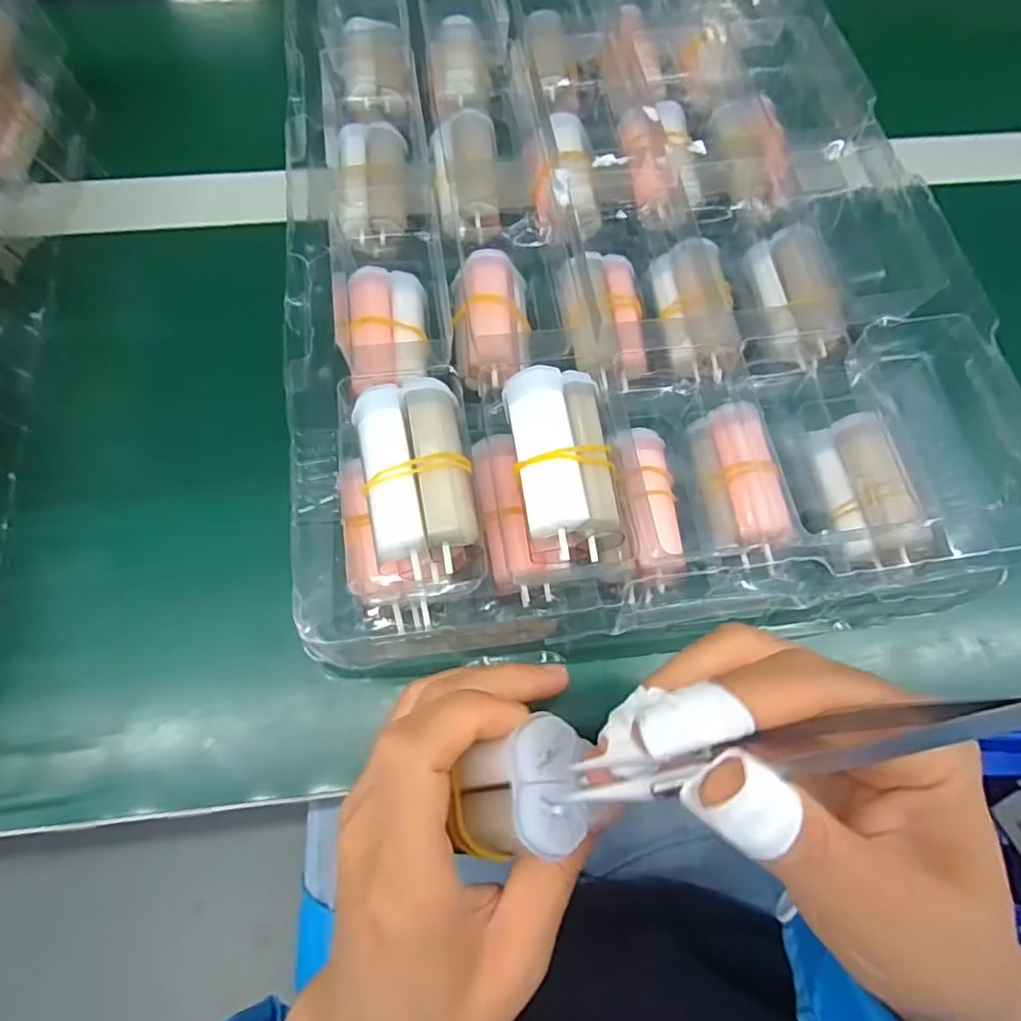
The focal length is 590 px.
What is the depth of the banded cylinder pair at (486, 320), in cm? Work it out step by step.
Opposite edges: (487, 248), (495, 388)
Physical size ≈ 6.6 cm
Apparent size = √((495 - 487)² + (388 - 248)²) = 140 px
Depth = focal length × physical size / apparent size = 590 × 6.6 / 140 = 27.8 cm
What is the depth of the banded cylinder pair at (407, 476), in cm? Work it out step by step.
Opposite edges: (413, 377), (449, 573)
Physical size ≈ 7.0 cm
Apparent size = √((449 - 413)² + (573 - 377)²) = 199 px
Depth = focal length × physical size / apparent size = 590 × 7.0 / 199 = 20.8 cm
